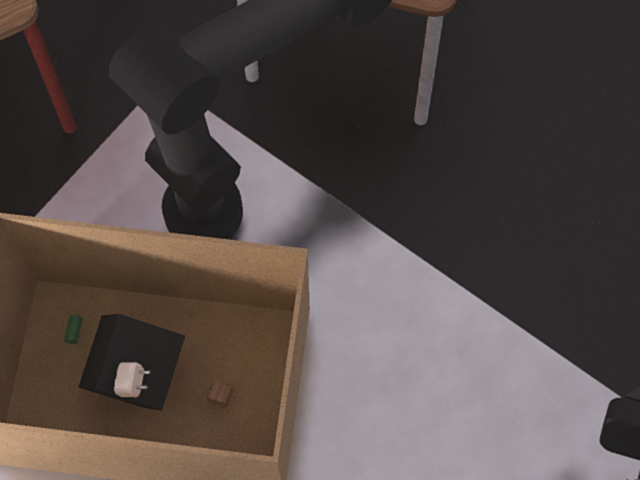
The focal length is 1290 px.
**Determine whether the box @ x=132, y=348 is located at a distance greater than 4 metres from the camera. Answer yes or no.**
No

**Determine whether the cylinder @ x=73, y=329 is located at a distance greater than 0.72 metres from the camera. Answer yes or no.**
Yes

**Determine whether the plug @ x=129, y=379 is located at a distance greater than 2.7 metres from the camera. Answer yes or no.**
No

**Determine whether the surface at x=601, y=404 is located at a distance greater than 4 metres from the camera. Answer yes or no.**
No

**Determine whether the surface at x=420, y=166 is located at a distance greater than 1.9 metres from the camera. Answer yes or no.**
Yes

**Determine whether the surface at x=487, y=132 is located at a distance greater than 2 metres from the camera. Answer yes or no.**
Yes

